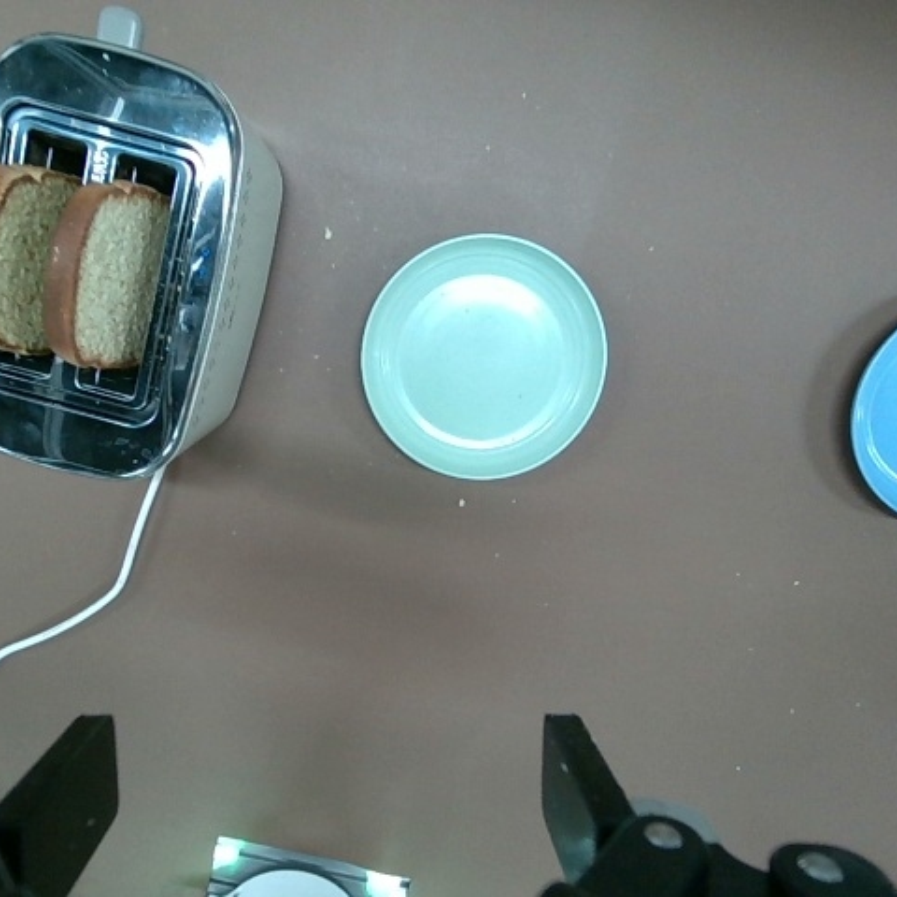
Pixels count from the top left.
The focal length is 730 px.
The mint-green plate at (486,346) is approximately 197 millimetres in width.
